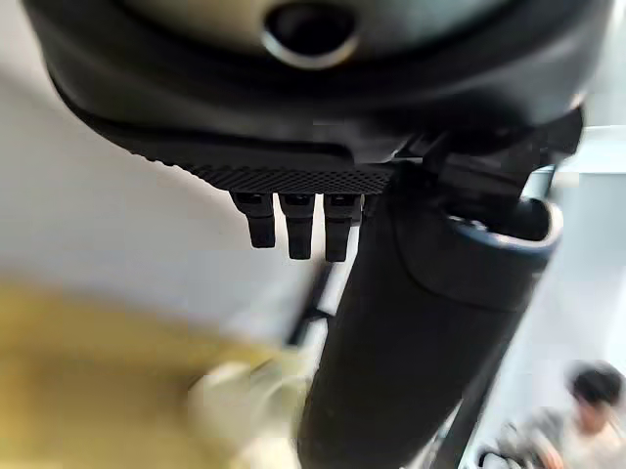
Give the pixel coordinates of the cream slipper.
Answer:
(245,401)

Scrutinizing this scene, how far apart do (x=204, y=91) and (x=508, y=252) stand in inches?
2.39

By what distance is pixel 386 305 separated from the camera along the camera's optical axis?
0.212ft

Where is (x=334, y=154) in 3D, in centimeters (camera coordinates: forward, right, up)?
(6.5, 0.2, 2.0)

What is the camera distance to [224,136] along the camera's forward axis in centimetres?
6.3

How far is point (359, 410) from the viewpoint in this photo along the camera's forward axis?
7.7cm

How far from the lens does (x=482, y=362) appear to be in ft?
0.210

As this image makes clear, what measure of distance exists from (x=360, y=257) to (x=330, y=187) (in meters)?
0.031

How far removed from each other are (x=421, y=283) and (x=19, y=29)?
13.84 inches

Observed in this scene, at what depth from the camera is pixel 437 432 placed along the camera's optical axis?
0.076 m

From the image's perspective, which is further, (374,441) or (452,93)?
(374,441)

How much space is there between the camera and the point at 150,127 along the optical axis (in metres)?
0.061

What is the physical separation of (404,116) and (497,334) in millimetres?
46

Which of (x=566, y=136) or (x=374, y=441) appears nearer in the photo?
(x=566, y=136)

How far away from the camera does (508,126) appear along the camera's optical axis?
0.172 feet

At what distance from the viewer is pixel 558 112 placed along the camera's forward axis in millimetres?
52

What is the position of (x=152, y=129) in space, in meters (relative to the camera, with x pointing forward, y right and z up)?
(0.061, -0.036, 0.024)
